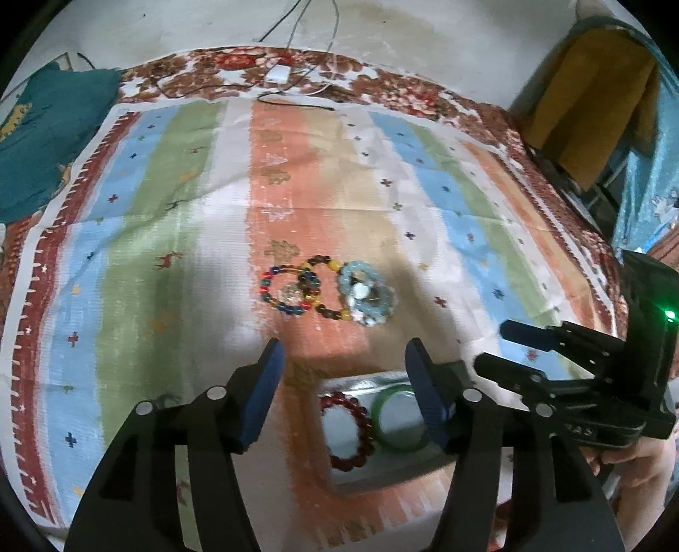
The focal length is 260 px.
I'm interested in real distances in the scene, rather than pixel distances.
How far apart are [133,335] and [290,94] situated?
658mm

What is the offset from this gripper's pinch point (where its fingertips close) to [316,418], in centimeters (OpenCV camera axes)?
(-1.9, 6.1, 3.3)

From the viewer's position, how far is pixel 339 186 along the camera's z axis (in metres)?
0.392

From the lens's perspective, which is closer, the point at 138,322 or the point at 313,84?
the point at 138,322

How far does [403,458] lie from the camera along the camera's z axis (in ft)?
0.686

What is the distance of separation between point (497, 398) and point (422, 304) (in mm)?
160

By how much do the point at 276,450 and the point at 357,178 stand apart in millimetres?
397

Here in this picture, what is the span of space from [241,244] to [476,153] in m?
0.797

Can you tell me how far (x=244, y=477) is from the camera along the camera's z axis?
0.161m

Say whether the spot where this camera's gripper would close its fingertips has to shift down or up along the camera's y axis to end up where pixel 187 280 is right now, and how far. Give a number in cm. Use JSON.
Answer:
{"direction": "up", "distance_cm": 3.4}

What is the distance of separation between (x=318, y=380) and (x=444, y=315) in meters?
0.178

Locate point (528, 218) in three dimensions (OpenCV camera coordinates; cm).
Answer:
(51.7, -17.4, 58.6)

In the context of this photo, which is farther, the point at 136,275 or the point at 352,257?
the point at 352,257

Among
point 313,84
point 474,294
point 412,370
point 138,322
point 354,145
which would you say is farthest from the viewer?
point 313,84

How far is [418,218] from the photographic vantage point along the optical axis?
399 mm

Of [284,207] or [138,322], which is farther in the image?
[284,207]

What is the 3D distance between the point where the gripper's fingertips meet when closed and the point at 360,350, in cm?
14.1

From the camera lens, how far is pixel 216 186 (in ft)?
1.047

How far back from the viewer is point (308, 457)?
19.1 centimetres

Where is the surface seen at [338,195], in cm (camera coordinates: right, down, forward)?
(-0.8, -12.9, 38.2)

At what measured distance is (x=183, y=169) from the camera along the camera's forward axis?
0.327 meters

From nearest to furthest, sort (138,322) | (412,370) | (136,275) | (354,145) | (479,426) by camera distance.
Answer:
1. (479,426)
2. (412,370)
3. (138,322)
4. (136,275)
5. (354,145)

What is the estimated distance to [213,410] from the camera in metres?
0.068

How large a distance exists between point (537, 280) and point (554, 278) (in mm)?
97

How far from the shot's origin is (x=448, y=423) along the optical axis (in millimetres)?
70

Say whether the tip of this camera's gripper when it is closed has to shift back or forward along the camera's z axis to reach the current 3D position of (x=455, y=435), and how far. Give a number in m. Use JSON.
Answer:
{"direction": "back", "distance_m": 0.067}

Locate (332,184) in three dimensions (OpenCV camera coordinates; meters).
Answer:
(-0.018, -0.152, 0.392)
